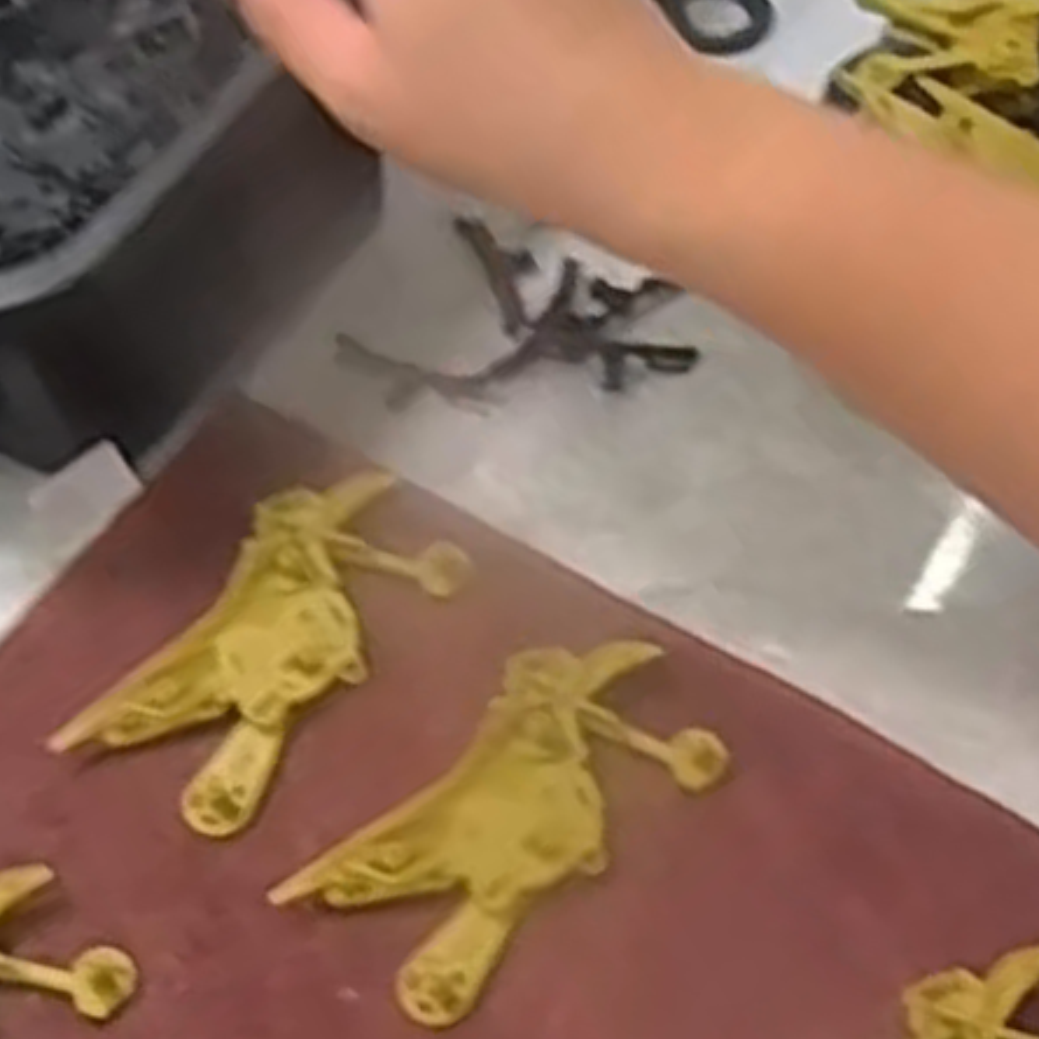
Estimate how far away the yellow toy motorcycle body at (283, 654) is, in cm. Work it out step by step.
Edge pixels: (373, 469), (124, 749)
Actual span ≈ 9.7 cm
Apparent span = √((373 - 124)² + (749 - 469)²) = 375 px
Focal length ≈ 1740 px
Distance = focal length × actual span / apparent span = 1740 × 9.7 / 375 = 45.0 cm
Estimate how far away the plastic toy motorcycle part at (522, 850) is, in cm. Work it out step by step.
Edge pixels: (405, 1016), (711, 730)
Actual span ≈ 10.2 cm
Apparent span = √((711 - 405)² + (1016 - 730)²) = 419 px
Distance = focal length × actual span / apparent span = 1740 × 10.2 / 419 = 42.4 cm
